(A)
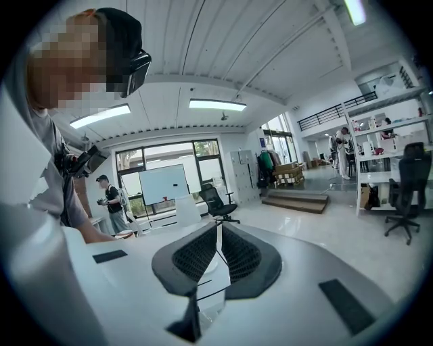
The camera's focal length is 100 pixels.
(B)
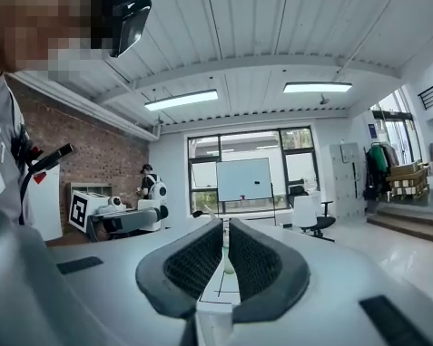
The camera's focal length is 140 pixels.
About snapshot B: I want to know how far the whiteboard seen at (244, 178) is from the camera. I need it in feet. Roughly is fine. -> 10 ft
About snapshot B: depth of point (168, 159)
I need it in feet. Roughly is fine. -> 12 ft
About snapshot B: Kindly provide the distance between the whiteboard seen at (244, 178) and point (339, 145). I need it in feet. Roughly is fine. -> 8 ft
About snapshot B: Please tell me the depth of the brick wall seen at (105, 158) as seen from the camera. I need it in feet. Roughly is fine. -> 8 ft
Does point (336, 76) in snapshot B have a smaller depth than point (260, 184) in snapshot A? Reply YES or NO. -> YES
